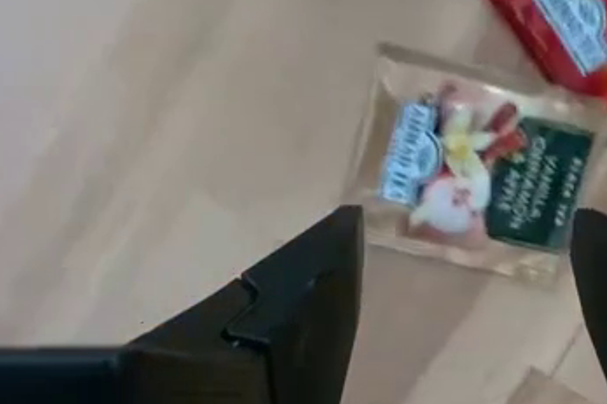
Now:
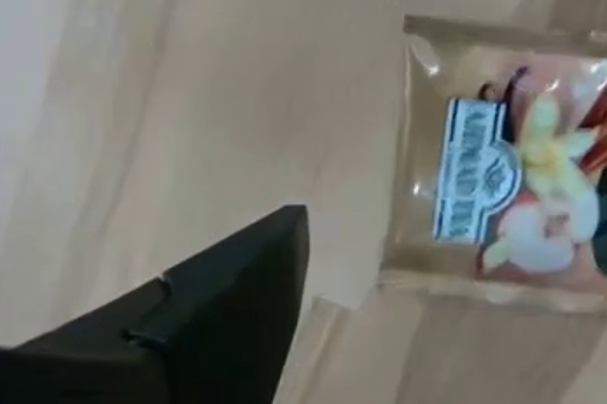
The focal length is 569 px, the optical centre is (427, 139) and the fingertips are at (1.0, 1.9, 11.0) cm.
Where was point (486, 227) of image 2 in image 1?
[415, 193]
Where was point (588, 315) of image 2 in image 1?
[475, 269]
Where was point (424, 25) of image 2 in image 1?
[393, 50]
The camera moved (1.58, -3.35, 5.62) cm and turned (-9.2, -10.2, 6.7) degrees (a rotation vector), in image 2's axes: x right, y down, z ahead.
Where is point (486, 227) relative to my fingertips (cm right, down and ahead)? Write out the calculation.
Match in image 1: (415, 193)
Lens distortion: small
Without the rotation = (415, 193) rotated by (9.2, 10.2, -6.7) degrees = (518, 97)
Shift in y = 97 - 227 = -130 px
Pixels from centre = 97 - 139 = -42 px
Depth = (focal length · move down - pixels from centre · move ahead) / shift = (569 · (-3.35) - (-42) · 5.62) / (-130) = (-1906.15 - (-236.04)) / (-130) = -1670.11 / (-130) = 12.8 cm
Right of the camera = (x - centre x) · depth / focal length = (486 - 427) · 12.8 / 569 = 1.3 cm
Down from the camera = (y - centre y) · depth / focal length = (227 - 139) · 12.8 / 569 = 2.0 cm
Offset = (right, down, depth) - fingertips = (1.3, 2.0, 12.8) - (1.0, 1.9, 11.0) = (0.3, 0.1, 1.8) cm
Is that point where the fingertips would close? no
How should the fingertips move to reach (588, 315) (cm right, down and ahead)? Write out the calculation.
Match in image 1: (475, 269)
Lens distortion: small
Without the rotation = (475, 269) rotated by (9.2, 10.2, -6.7) degrees = (587, 166)
Shift in y = 166 - 315 = -149 px
Pixels from centre = 166 - 139 = 27 px
Depth = (focal length · move down - pixels from centre · move ahead) / shift = (569 · (-3.35) - 27 · 5.62) / (-149) = (-1906.15 - 151.74) / (-149) = -2057.89 / (-149) = 13.8 cm
Right of the camera = (x - centre x) · depth / focal length = (588 - 427) · 13.8 / 569 = 3.9 cm
Down from the camera = (y - centre y) · depth / focal length = (315 - 139) · 13.8 / 569 = 4.3 cm
Offset = (right, down, depth) - fingertips = (3.9, 4.3, 13.8) - (1.0, 1.9, 11.0) = (2.9, 2.4, 2.8) cm
Is that point where the fingertips would close? no
